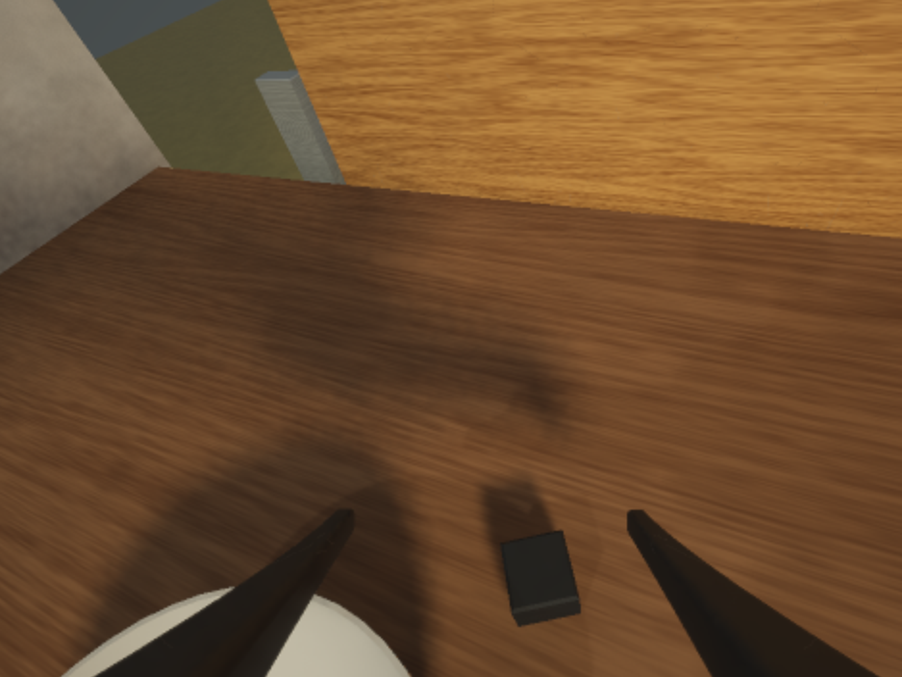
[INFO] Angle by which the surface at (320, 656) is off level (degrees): 60
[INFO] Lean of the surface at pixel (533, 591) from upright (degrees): 90
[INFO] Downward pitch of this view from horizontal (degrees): 46
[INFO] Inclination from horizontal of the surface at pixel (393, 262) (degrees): 0
